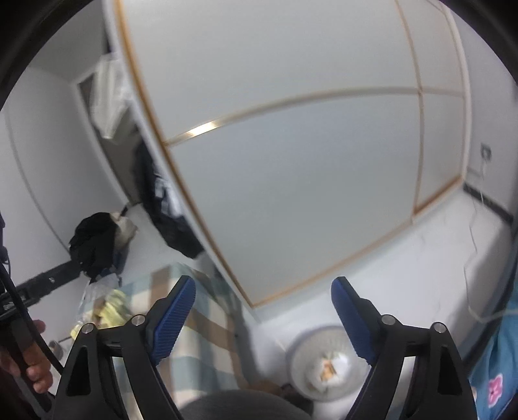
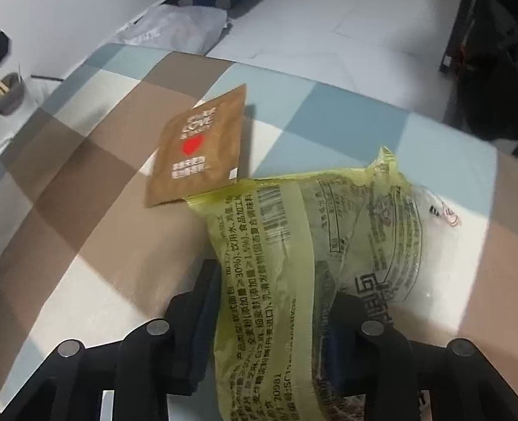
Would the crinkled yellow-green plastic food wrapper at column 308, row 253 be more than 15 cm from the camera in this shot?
no
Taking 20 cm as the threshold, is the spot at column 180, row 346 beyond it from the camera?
no
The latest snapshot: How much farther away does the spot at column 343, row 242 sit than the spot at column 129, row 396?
6.1 cm
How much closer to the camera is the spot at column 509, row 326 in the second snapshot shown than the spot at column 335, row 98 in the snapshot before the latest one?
25.4 cm
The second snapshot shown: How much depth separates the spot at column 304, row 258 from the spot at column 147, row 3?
83.8 cm
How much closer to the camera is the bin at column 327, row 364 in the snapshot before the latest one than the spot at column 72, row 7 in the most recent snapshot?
20.6 cm
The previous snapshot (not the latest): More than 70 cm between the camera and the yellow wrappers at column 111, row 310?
no
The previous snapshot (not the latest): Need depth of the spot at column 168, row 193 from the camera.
47.0 cm
